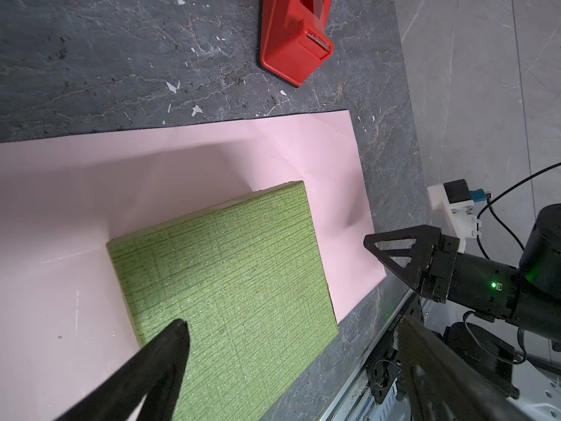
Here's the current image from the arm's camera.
**Question:** What's the camera's distance to the point at (x=323, y=400)?
A: 15.1cm B: 30.6cm C: 62.3cm D: 126.7cm
**Answer:** B

**Question:** What's the camera's distance to the point at (x=552, y=295)?
A: 11.4cm B: 34.5cm C: 19.8cm D: 59.8cm
**Answer:** C

**Question:** What's the camera's distance to the point at (x=17, y=153)?
A: 10.4cm B: 14.9cm
**Answer:** B

**Question:** What's the camera's distance to the point at (x=138, y=72)?
A: 71.1cm B: 138.4cm C: 18.8cm D: 36.6cm
**Answer:** C

**Question:** What's the camera's distance to the point at (x=115, y=376)?
A: 6.8cm B: 10.8cm C: 17.1cm
**Answer:** A

**Question:** What's the camera's distance to the point at (x=390, y=111)?
A: 106.7cm B: 69.0cm C: 44.6cm D: 165.0cm
**Answer:** C

**Question:** What is the depth value of the point at (x=542, y=105)?
A: 19.3cm B: 40.4cm C: 84.3cm D: 175.9cm
**Answer:** B

